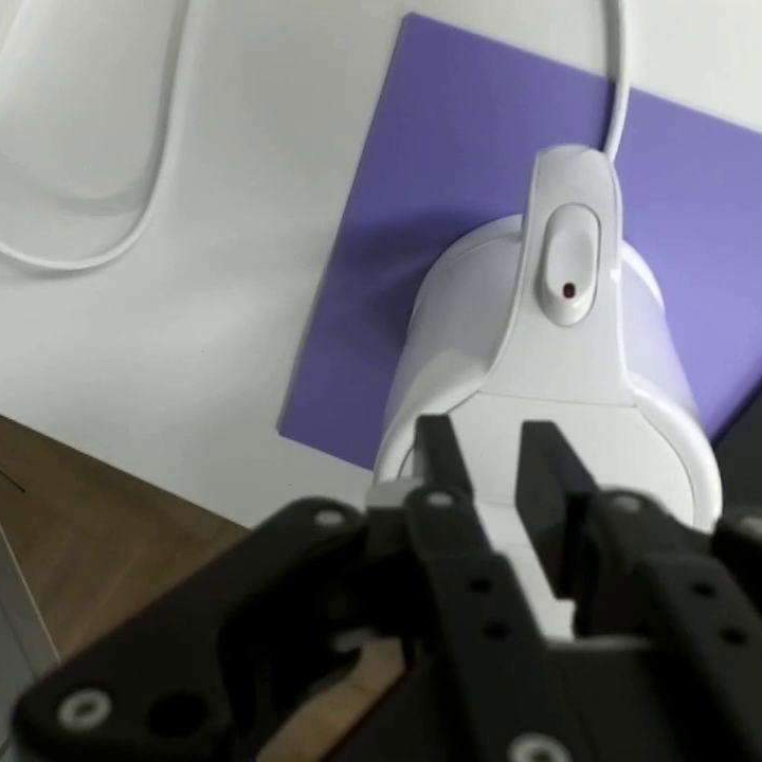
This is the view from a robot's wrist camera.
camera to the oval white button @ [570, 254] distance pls 25cm
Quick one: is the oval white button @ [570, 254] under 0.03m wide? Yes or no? yes
